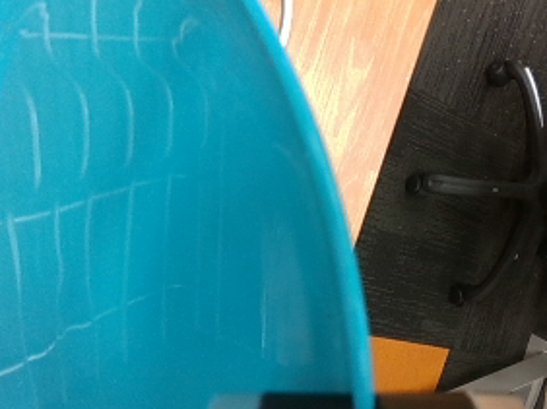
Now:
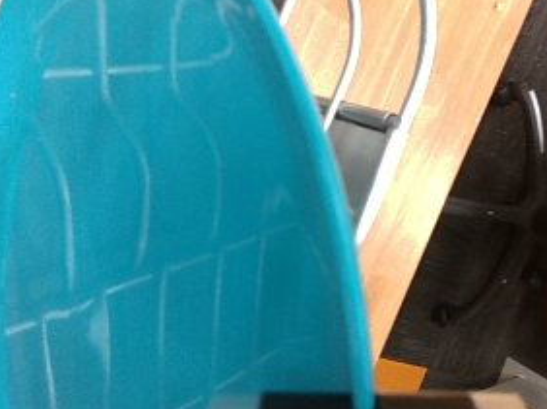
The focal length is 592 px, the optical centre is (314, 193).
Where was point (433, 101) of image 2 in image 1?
[361, 65]
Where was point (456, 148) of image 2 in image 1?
[389, 105]
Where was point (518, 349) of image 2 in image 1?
[542, 326]
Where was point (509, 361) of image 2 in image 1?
[533, 338]
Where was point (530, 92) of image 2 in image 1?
[525, 69]
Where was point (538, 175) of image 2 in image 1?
[540, 149]
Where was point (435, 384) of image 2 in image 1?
[459, 365]
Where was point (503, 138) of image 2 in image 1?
[504, 117]
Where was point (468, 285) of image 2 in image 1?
[483, 264]
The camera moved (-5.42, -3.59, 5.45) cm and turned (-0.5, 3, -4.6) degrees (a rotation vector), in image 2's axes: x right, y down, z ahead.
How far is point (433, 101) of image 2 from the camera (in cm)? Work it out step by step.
Same point in image 1: (361, 65)
Lens distortion: small
With the camera's turn undone = (361, 65) rotated by (0.5, -3, 4.6) degrees = (340, 63)
Parallax in x = 340 - 433 = -93 px
Pixels from centre = 340 - 314 = 26 px
Depth = (focal length * move right - pixels from centre * move ahead) / parallax = (592 * (-5.42) - 26 * 5.45) / (-93) = (-3208.64 - 141.7) / (-93) = -3350.34 / (-93) = 36.0 cm
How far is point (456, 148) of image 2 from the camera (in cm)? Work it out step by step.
Same point in image 1: (389, 105)
Lens distortion: small
With the camera's turn undone = (389, 105) rotated by (0.5, -3, 4.6) degrees = (365, 105)
Parallax in x = 365 - 456 = -91 px
Pixels from centre = 365 - 314 = 51 px
Depth = (focal length * move right - pixels from centre * move ahead) / parallax = (592 * (-5.42) - 51 * 5.45) / (-91) = (-3208.64 - 277.95) / (-91) = -3486.59 / (-91) = 38.3 cm
